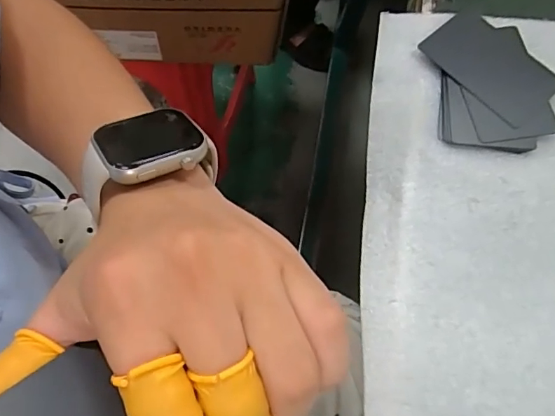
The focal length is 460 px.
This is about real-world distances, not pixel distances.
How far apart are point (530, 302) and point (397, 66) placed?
172 mm

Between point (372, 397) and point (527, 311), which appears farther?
point (527, 311)

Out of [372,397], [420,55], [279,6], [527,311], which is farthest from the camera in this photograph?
[279,6]

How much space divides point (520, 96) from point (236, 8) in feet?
1.256

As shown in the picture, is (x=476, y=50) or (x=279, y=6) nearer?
(x=476, y=50)

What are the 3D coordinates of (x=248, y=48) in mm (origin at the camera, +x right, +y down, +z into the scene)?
(-44, -238, 666)

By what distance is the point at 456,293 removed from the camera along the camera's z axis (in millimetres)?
287

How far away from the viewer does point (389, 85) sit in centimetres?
33.0

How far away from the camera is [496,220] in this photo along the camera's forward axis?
29.7 cm

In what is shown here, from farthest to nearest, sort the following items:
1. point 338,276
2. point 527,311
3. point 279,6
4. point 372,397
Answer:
point 338,276
point 279,6
point 527,311
point 372,397

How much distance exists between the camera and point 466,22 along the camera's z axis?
33.8cm

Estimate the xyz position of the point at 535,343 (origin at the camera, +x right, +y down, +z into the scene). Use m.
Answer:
(0.142, 0.075, 0.281)

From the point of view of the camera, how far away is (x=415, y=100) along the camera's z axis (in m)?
0.324

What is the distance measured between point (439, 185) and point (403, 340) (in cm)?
9.8

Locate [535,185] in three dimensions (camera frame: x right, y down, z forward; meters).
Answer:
(0.158, -0.015, 0.306)

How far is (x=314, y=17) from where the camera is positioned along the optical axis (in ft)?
3.739

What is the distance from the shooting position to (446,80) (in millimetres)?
325

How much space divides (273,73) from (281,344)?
3.744 ft

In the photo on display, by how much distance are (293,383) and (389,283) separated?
0.167m

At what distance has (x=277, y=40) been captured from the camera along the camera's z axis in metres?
0.653

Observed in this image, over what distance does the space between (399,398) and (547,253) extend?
0.126m

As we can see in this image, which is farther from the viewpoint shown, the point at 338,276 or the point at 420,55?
the point at 338,276

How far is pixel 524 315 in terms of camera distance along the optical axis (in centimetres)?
28.6
